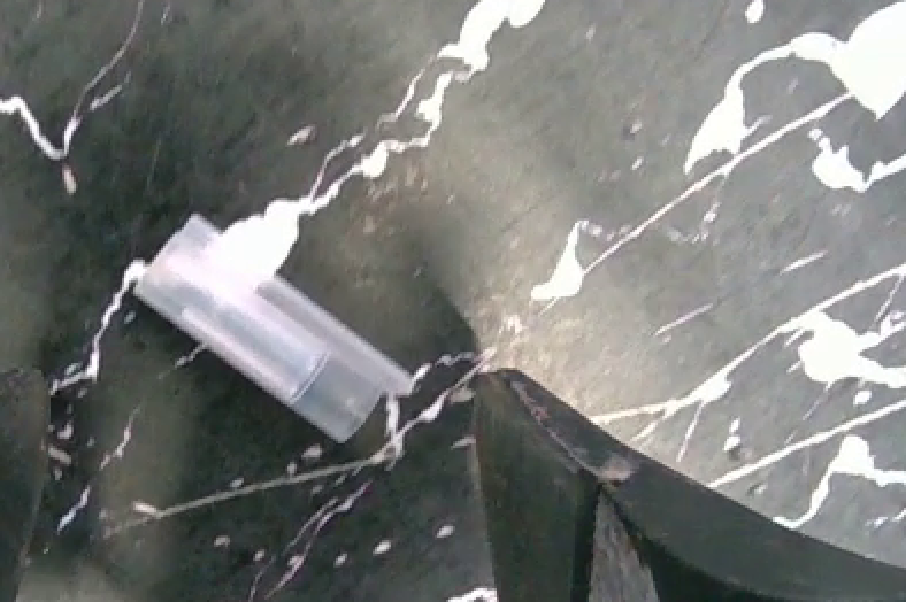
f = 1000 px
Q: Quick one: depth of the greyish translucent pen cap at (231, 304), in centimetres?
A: About 15.4 cm
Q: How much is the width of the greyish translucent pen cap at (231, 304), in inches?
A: About 0.6 in
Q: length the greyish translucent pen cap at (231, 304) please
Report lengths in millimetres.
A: About 41 mm
